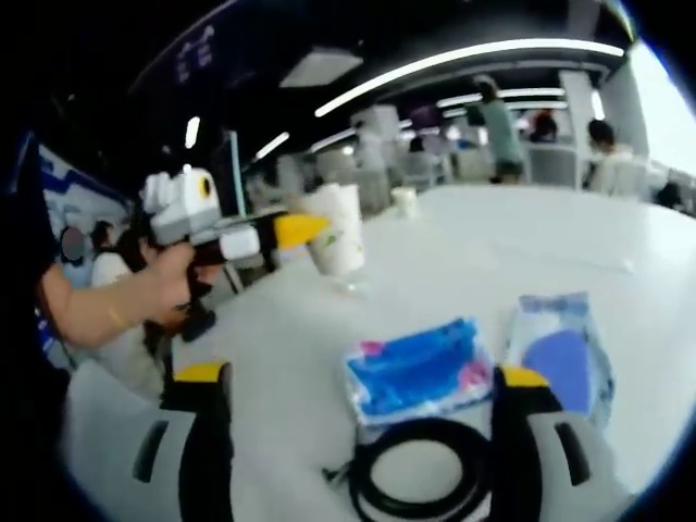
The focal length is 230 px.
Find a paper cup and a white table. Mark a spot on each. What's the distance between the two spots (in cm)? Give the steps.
Paper cup: pixel (338, 228), depth ≈ 21.4 cm
White table: pixel (523, 239), depth ≈ 37.7 cm
Gap in the image plane ≈ 35.3 cm
Depth gap = 37.7 − 21.4 = 16.3 cm
Distance = √(gap in the image plane² + depth gap²) = √(35.3² + 16.3²) = 38.9 cm
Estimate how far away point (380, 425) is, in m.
0.16
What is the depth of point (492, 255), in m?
0.37
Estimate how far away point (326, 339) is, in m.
0.30
